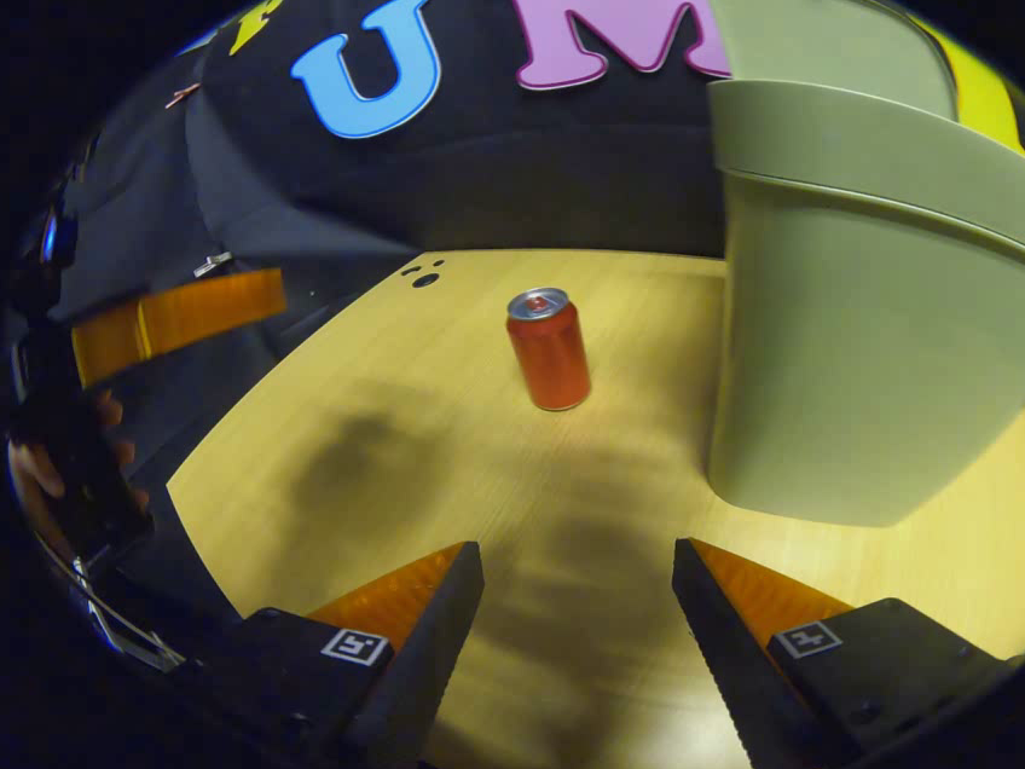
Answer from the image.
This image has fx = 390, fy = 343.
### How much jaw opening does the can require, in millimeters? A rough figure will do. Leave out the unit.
59

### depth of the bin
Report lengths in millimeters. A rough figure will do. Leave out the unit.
118

